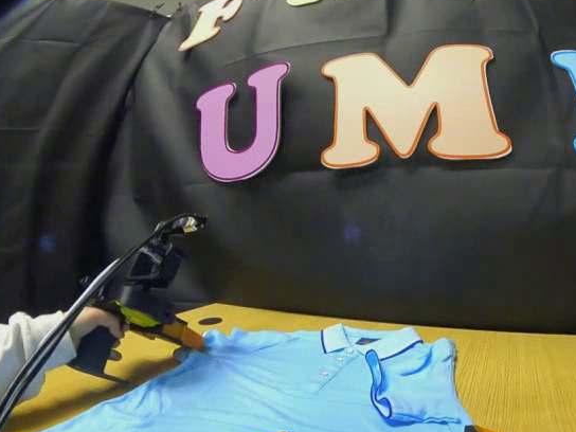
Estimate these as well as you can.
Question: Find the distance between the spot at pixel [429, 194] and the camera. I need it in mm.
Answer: 572 mm

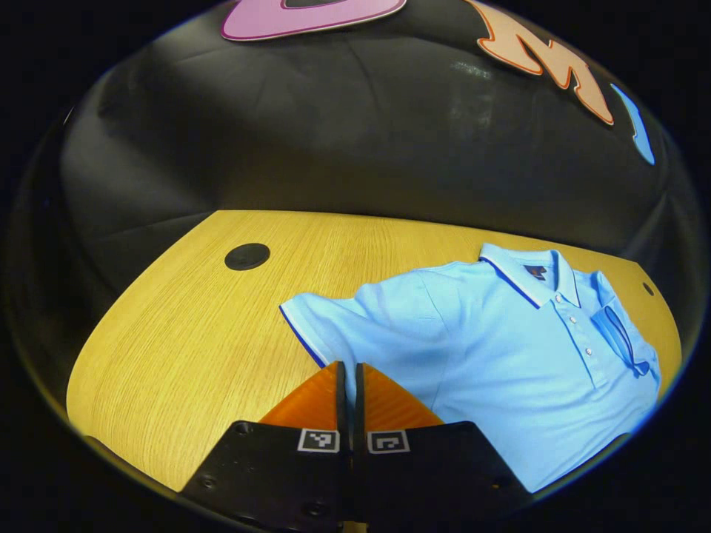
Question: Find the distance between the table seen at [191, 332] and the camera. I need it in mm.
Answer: 150 mm

